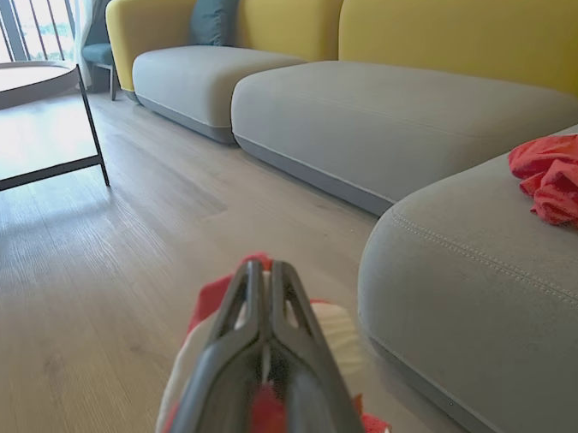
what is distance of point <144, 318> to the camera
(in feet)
Approximately 3.1 feet.
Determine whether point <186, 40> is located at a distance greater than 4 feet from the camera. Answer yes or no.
Yes.
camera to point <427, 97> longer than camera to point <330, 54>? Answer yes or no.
No.
